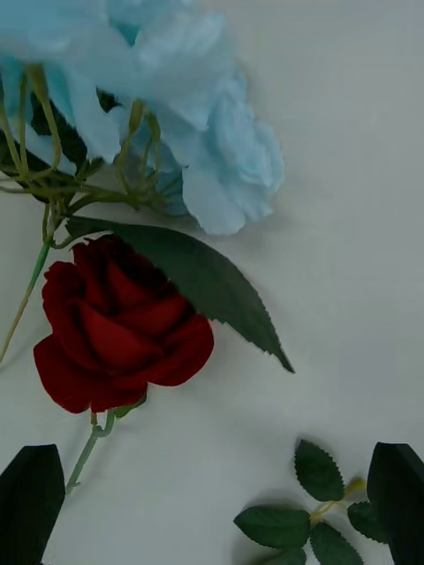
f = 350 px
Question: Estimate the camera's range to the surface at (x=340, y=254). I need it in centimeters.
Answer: 17.4 centimeters.

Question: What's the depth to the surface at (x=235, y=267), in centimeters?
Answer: 18.7 centimeters.

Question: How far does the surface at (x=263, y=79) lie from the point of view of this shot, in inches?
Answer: 6.1 inches.

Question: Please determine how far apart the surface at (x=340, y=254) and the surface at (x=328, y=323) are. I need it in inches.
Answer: 1.5 inches.

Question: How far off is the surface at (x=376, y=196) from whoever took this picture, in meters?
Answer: 0.161 meters.

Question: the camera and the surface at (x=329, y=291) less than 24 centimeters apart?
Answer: Yes.

